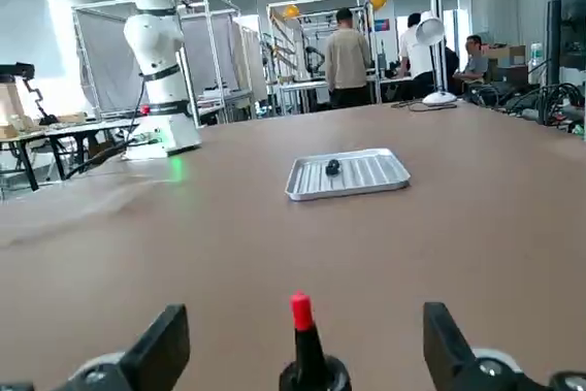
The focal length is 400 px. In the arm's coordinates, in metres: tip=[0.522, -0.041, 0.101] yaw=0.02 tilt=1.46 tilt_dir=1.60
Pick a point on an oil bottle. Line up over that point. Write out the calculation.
Oil bottle: pixel (306, 360)
Spot straight below the gripper: below the picture
Offset right in the picture ≈ 0.001 m
Offset up in the picture ≈ -0.036 m (measured in the arm's xy plane; from this camera angle, the point appears above the landing spot)
Picture right, in the arm's axes = (cos(yaw), sin(yaw)) = (cos(0.02), sin(0.02)) = (1.000, 0.020)
Picture up, in the arm's axes = (-sin(yaw), cos(yaw)) = (-0.020, 1.000)
Move = offset right × picture right + offset up × picture up = 0.001 × (1.000, 0.020) + (-0.036) × (-0.020, 1.000) = (0.002, -0.036) m
Target = tip + move = (0.522, -0.041) + (0.002, -0.036) = (0.524, -0.077) m
Length of the move = √(0.002² + (-0.036)²) = 0.036 m
Already lined up (within 0.02 m)? 0.036 ≥ 0.02, so no
